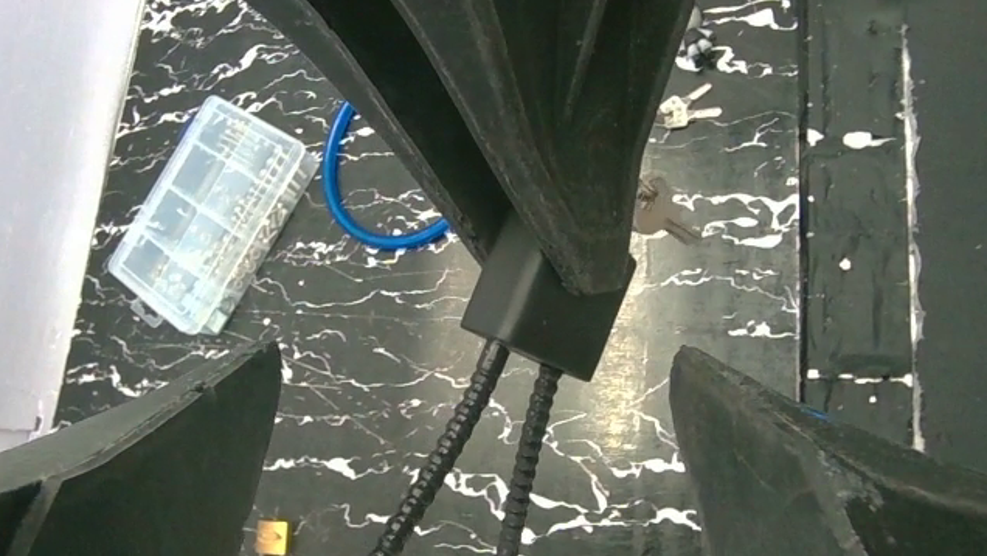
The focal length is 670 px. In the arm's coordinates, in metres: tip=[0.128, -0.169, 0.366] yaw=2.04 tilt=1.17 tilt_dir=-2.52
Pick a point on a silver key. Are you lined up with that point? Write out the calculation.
Silver key: pixel (655, 207)
Going straight down, the gripper lands at: (647, 429)
Error right in the image ≈ 0.017 m
Error up in the image ≈ 0.164 m
Image right, in the arm's axes = (cos(yaw), sin(yaw)) = (cos(2.04), sin(2.04)) = (-0.452, 0.892)
Image up, in the arm's axes = (-sin(yaw), cos(yaw)) = (-0.892, -0.452)
Move = error right * image right + error up * image up = 0.017 * (-0.452, 0.892) + 0.164 * (-0.892, -0.452) = (-0.154, -0.059) m
Target = tip + move = (0.128, -0.169) + (-0.154, -0.059) = (-0.026, -0.228) m
Distance to move = sqrt((-0.154)^2 + (-0.059)^2) = 0.165 m
Lined up (within 0.02 m)? 0.165 >= 0.02, so no
